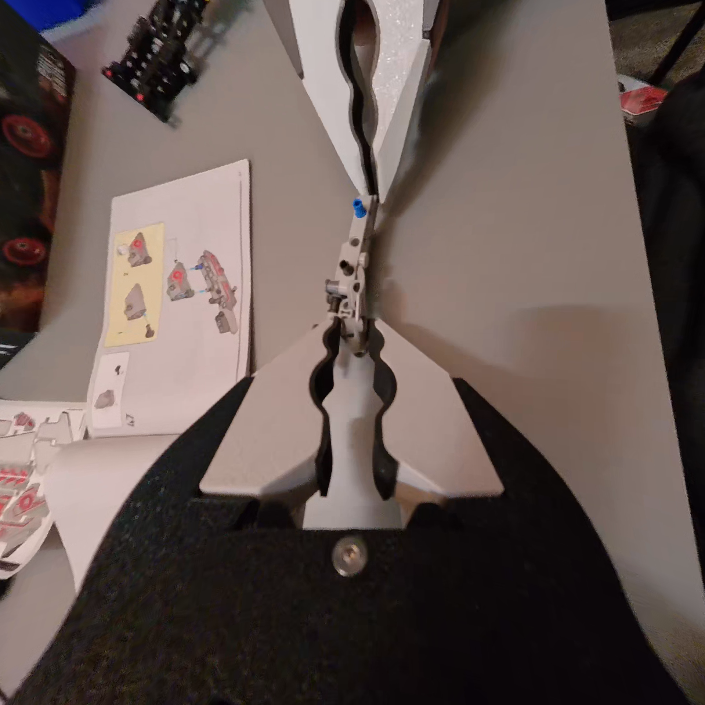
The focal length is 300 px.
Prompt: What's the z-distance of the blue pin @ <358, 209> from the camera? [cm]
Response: 15.4 centimetres.

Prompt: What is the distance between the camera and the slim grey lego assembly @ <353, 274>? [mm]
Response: 154 millimetres.

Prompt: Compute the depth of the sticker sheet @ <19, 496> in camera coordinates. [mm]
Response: 208 millimetres.

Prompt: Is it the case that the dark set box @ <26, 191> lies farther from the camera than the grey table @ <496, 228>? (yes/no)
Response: Yes.

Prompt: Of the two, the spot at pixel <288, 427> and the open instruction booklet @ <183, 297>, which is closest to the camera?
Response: The spot at pixel <288, 427>.

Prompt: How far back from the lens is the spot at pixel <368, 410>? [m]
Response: 0.173 metres.

